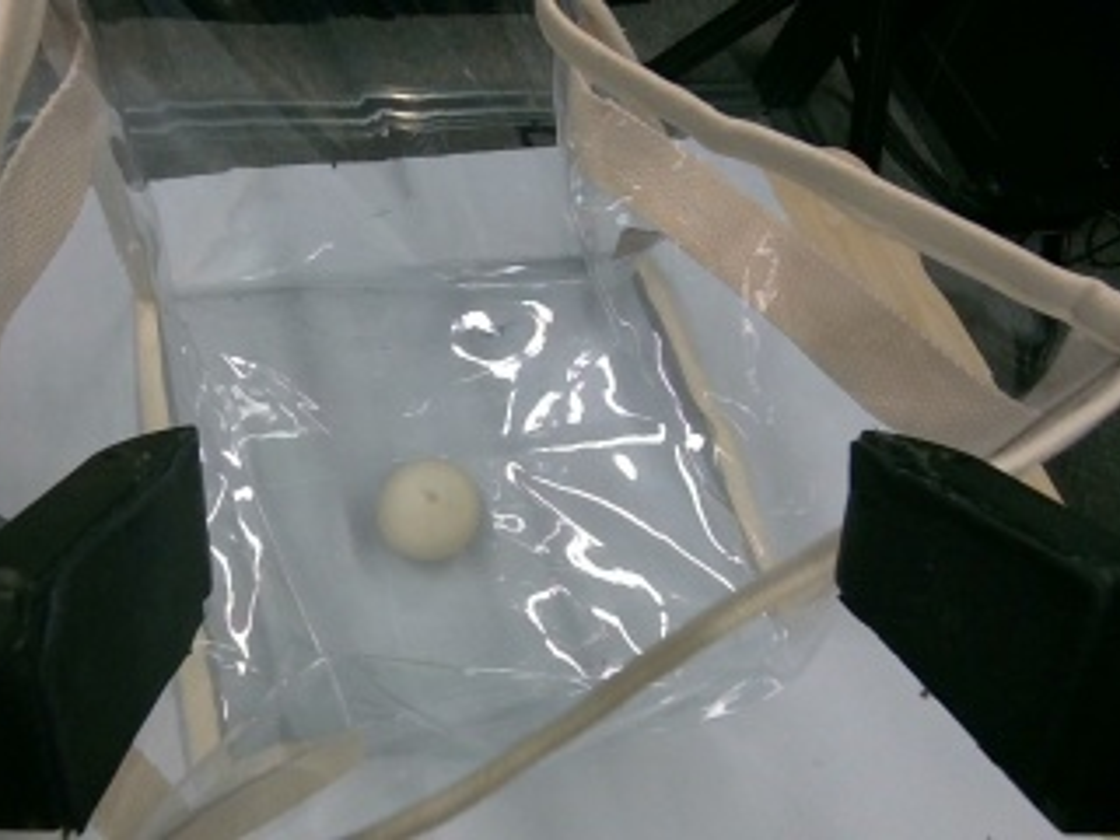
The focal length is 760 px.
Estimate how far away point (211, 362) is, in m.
0.33
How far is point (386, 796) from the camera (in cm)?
27.2
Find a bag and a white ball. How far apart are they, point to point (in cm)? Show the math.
Bag: at (607, 323), depth ≈ 37.2 cm
White ball: at (428, 495), depth ≈ 31.3 cm
Gap in the image plane ≈ 11.5 cm
Depth gap = 37.2 − 31.3 = 5.9 cm
Distance = √(gap in the image plane² + depth gap²) = √(11.5² + 5.9²) = 12.9 cm
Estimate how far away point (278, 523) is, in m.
0.31
